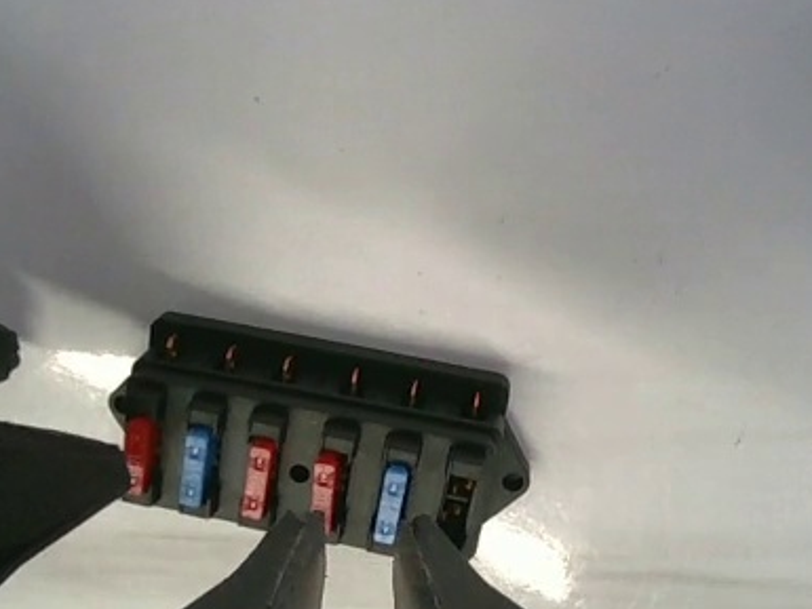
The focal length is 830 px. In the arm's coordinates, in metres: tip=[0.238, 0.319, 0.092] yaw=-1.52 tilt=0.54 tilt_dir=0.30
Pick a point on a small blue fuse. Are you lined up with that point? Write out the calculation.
Small blue fuse: at (397, 473)
Where the gripper would land: (382, 430)
Error right in the picture ≈ 0.005 m
Error up in the picture ≈ -0.007 m
Picture right, in the arm's axes = (cos(yaw), sin(yaw)) = (cos(-1.52), sin(-1.52)) = (0.051, -0.999)
Picture up, in the arm's axes = (-sin(yaw), cos(yaw)) = (0.999, 0.051)
Move = error right × picture right + error up × picture up = 0.005 × (0.051, -0.999) + (-0.007) × (0.999, 0.051) = (-0.007, -0.005) m
New position = tip + move = (0.238, 0.319) + (-0.007, -0.005) = (0.231, 0.314) m
Distance to move = √((-0.007)² + (-0.005)²) = 0.009 m
Lined up (within 0.02 m)? 0.009 < 0.02, so yes
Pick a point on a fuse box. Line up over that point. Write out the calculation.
Fuse box: at (252, 424)
Where the gripper would land: (382, 430)
Error right in the picture ≈ -0.029 m
Error up in the picture ≈ 0.002 m
Picture right, in the arm's axes = (cos(yaw), sin(yaw)) = (cos(-1.52), sin(-1.52)) = (0.051, -0.999)
Picture up, in the arm's axes = (-sin(yaw), cos(yaw)) = (0.999, 0.051)
Move = error right × picture right + error up × picture up = -0.029 × (0.051, -0.999) + 0.002 × (0.999, 0.051) = (0.001, 0.029) m
New position = tip + move = (0.238, 0.319) + (0.001, 0.029) = (0.239, 0.348) m
Distance to move = √(0.001² + 0.029²) = 0.029 m
Lined up already (within 0.02 m)? 0.029 ≥ 0.02, so no
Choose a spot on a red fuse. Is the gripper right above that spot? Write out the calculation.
Red fuse: at (262, 468)
Where the gripper would land: (382, 430)
Error right in the picture ≈ -0.026 m
Error up in the picture ≈ -0.007 m
Picture right, in the arm's axes = (cos(yaw), sin(yaw)) = (cos(-1.52), sin(-1.52)) = (0.051, -0.999)
Picture up, in the arm's axes = (-sin(yaw), cos(yaw)) = (0.999, 0.051)
Move = error right × picture right + error up × picture up = -0.026 × (0.051, -0.999) + (-0.007) × (0.999, 0.051) = (-0.008, 0.026) m
New position = tip + move = (0.238, 0.319) + (-0.008, 0.026) = (0.230, 0.345) m
Distance to move = √((-0.008)² + 0.026²) = 0.027 m
Lined up (within 0.02 m)? 0.027 ≥ 0.02, so no
